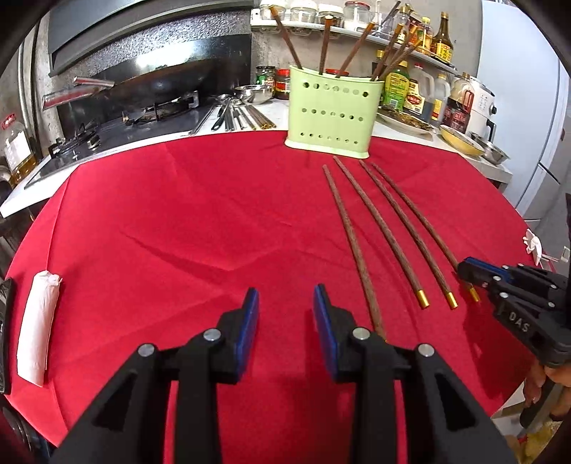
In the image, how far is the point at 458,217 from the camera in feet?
0.79

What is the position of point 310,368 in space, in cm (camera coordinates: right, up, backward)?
(1.6, -8.1, -12.2)

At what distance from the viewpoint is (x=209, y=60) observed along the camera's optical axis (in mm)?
398

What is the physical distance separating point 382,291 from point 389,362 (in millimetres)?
111

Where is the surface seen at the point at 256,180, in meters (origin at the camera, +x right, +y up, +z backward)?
(-0.034, 0.074, -0.262)

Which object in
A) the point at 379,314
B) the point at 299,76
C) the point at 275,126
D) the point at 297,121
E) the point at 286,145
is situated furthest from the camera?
the point at 275,126

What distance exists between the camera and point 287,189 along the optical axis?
0.25 m

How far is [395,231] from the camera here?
21.1 centimetres

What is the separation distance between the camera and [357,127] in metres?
0.29

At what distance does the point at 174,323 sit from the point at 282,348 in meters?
0.08

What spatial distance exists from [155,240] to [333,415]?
0.21 meters

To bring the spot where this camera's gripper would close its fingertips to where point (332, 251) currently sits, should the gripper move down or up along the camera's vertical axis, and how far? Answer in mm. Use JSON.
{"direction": "up", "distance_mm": 25}

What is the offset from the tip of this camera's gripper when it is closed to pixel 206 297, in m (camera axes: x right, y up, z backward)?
(-0.058, -0.008, -0.022)

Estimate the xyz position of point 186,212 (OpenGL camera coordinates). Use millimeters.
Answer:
(-105, 30, -216)

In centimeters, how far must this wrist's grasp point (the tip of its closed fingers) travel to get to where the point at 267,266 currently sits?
4.9

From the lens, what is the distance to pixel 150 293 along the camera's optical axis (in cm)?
14.9

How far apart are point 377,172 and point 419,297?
0.21 meters

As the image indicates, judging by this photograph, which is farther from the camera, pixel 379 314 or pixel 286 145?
pixel 286 145

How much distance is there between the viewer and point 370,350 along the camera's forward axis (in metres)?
0.07

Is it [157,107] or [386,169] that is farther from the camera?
[157,107]

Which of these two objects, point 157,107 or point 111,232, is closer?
point 111,232

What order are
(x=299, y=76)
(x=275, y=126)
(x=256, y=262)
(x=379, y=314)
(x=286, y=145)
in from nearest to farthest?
(x=379, y=314)
(x=256, y=262)
(x=299, y=76)
(x=286, y=145)
(x=275, y=126)

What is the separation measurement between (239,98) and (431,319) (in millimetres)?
694

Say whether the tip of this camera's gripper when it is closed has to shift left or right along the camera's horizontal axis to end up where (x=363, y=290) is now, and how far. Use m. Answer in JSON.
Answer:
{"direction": "right", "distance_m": 0.062}

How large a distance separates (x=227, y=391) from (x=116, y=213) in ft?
0.78

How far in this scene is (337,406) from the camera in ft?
0.34

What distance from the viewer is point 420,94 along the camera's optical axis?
1.968 ft
